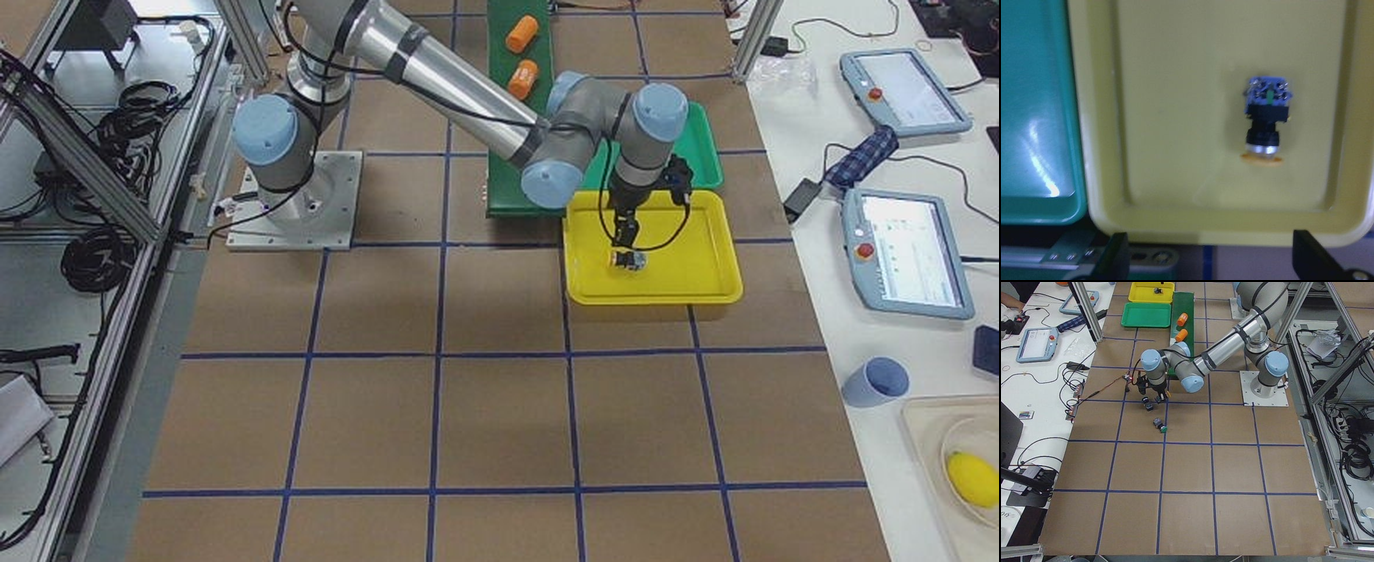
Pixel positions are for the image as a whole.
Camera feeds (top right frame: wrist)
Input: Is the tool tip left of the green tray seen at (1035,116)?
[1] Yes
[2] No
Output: 2
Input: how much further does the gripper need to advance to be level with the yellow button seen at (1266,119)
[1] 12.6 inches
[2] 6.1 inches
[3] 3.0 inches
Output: 3
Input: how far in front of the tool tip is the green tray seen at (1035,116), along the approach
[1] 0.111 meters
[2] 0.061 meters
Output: 1
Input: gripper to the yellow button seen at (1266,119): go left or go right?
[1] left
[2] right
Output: 2
